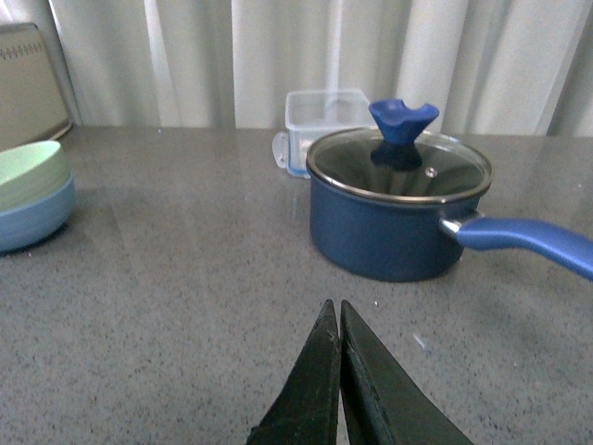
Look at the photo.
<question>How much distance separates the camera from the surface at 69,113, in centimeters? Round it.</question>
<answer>That's 72 centimeters.</answer>
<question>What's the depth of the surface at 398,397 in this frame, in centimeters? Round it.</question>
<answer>Maybe 7 centimeters.</answer>
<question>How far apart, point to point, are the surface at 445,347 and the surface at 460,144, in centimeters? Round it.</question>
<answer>Looks like 21 centimeters.</answer>
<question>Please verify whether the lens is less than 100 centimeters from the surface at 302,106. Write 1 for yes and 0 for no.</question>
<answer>1</answer>
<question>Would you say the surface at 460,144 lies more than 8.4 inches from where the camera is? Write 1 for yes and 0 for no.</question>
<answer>1</answer>
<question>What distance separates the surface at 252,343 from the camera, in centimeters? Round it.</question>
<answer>I'd say 28 centimeters.</answer>
